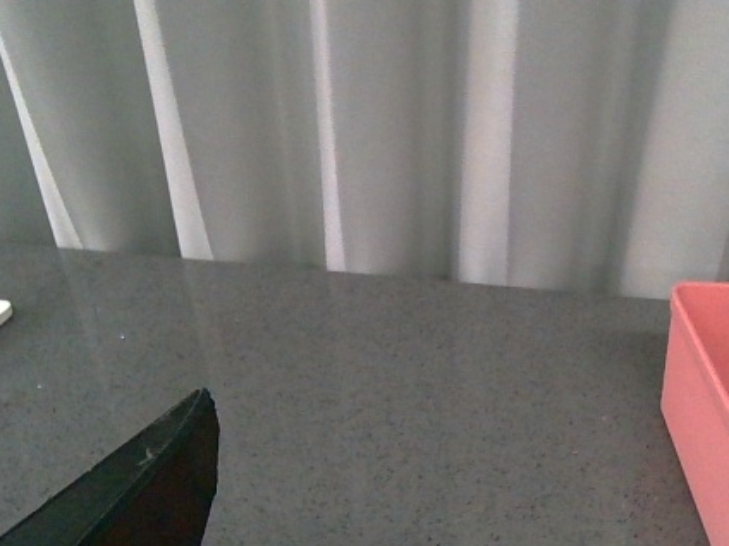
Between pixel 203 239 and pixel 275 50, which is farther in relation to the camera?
pixel 203 239

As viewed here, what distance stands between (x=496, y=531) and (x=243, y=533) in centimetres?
16.0

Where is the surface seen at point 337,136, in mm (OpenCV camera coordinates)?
(-24, -127, 637)

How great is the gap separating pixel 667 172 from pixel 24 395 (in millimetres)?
579

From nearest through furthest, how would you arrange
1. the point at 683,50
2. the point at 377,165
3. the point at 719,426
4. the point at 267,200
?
the point at 719,426
the point at 683,50
the point at 377,165
the point at 267,200

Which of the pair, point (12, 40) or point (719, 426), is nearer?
point (719, 426)

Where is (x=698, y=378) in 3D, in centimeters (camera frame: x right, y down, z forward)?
(20.8, 6.6, 40.7)

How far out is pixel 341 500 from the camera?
1.514 ft

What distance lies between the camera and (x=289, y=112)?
68.0cm

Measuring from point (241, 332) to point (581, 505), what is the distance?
338mm

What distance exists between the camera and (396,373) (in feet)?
1.88

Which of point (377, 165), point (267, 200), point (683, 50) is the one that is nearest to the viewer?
point (683, 50)

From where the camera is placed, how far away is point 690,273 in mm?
636

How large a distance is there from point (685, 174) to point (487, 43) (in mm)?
213

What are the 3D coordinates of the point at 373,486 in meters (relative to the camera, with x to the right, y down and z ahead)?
(0.007, 0.146, 0.469)

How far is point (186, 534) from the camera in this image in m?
0.09

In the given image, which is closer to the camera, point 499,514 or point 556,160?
point 499,514

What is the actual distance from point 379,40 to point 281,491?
0.38 meters

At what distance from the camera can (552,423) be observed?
0.51 metres

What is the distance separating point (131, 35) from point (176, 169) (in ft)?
0.43

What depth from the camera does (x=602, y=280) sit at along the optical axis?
2.286ft

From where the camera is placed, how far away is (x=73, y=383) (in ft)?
1.93

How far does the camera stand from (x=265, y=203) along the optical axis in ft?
2.41
